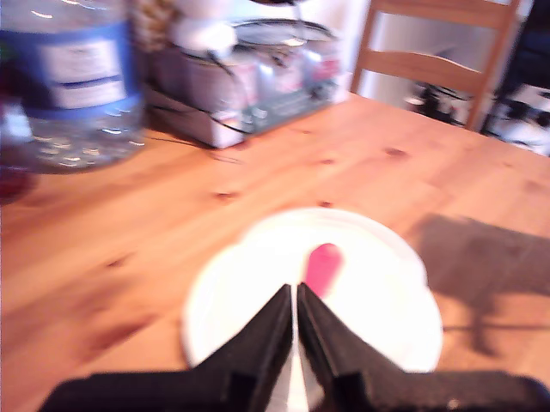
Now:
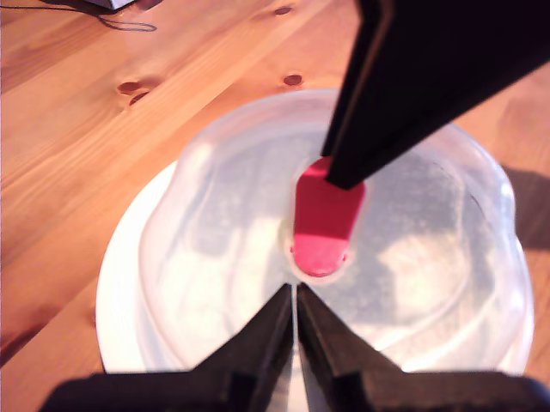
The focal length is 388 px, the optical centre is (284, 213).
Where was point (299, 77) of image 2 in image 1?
[330, 203]
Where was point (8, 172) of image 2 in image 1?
[140, 235]
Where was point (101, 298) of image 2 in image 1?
[191, 307]
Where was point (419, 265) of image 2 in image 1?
[386, 322]
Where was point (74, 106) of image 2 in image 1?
[185, 203]
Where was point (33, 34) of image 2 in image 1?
[165, 156]
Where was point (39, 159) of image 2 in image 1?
[160, 230]
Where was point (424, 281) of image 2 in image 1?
[387, 331]
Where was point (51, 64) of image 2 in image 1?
[174, 176]
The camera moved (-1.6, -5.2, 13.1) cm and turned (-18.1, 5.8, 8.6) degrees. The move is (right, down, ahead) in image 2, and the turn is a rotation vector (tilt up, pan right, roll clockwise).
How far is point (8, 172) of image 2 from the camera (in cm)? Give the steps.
Match in image 1: (140, 235)
Lens distortion: small
Corrected for the turn = (140, 235) rotated by (18.1, -5.8, -8.6) degrees = (85, 135)
Parallax in x = 85 - 8 = 77 px
Pixels from centre = 85 - 284 = -199 px
Depth = (focal length * move right - pixels from centre * move ahead) / parallax = (388 * (-1.6) - (-199) * 13.1) / 77 = (-620.8 - (-2606.9)) / 77 = 1986.1 / 77 = 25.8 cm
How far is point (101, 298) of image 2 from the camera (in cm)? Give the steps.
Match in image 1: (191, 307)
Lens distortion: small
Corrected for the turn = (191, 307) rotated by (18.1, -5.8, -8.6) degrees = (158, 200)
Parallax in y = 200 - 298 = -98 px
Pixels from centre = 200 - 213 = -13 px
Depth = (focal length * move down - pixels from centre * move ahead) / parallax = (388 * (-5.2) - (-13) * 13.1) / (-98) = (-2017.6 - (-170.3)) / (-98) = -1847.3 / (-98) = 18.8 cm
